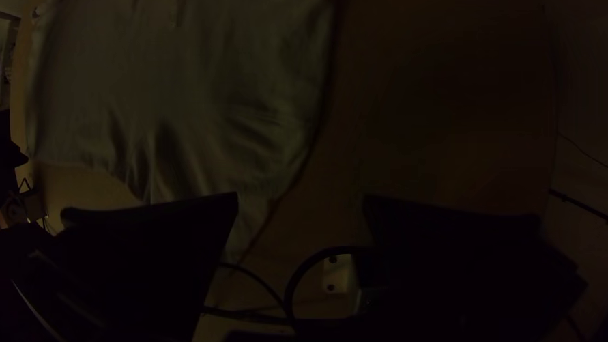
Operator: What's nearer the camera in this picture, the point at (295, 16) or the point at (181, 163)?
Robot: the point at (295, 16)
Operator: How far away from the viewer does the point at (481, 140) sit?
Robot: 18 centimetres
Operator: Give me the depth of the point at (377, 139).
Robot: 18 centimetres
